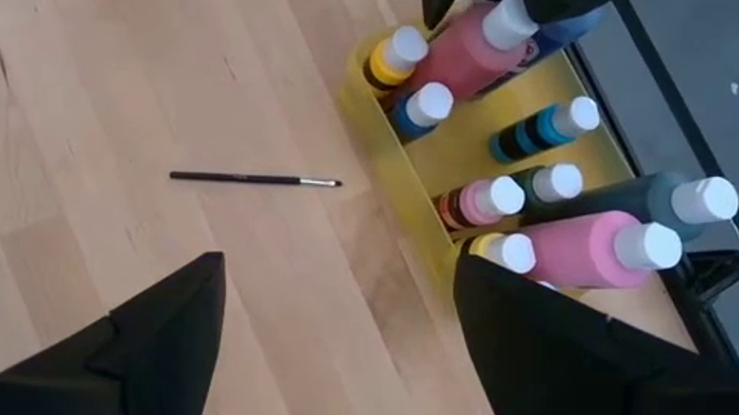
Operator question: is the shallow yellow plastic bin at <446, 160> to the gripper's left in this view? No.
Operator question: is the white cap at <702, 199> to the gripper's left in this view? No.
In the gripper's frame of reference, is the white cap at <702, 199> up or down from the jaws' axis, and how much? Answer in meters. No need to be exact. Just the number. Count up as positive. -0.06
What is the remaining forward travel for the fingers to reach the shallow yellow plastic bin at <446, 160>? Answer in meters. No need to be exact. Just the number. 0.34
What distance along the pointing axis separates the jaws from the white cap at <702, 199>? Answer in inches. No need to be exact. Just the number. 8
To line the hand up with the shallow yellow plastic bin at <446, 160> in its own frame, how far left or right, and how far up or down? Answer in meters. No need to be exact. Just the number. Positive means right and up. [0.12, -0.08]
